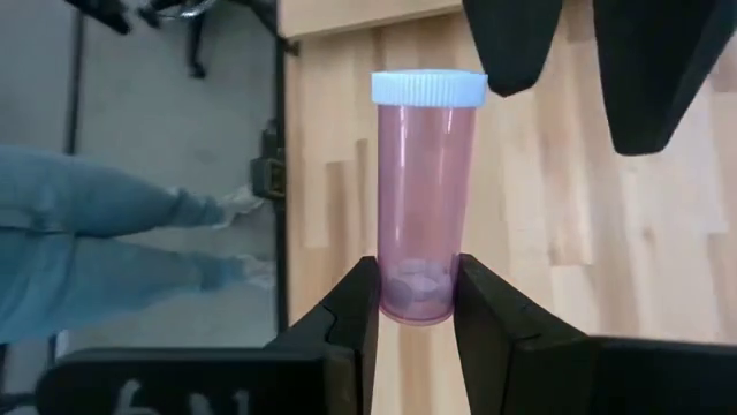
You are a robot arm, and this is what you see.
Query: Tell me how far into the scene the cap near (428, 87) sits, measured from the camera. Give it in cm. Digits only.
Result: 7.8
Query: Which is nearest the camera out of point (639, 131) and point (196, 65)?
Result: point (639, 131)
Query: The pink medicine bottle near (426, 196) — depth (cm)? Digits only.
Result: 8.7
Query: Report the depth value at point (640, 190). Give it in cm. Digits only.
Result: 40.8
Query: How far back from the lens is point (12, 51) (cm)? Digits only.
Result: 181.4
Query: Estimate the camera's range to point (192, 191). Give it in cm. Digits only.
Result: 149.1
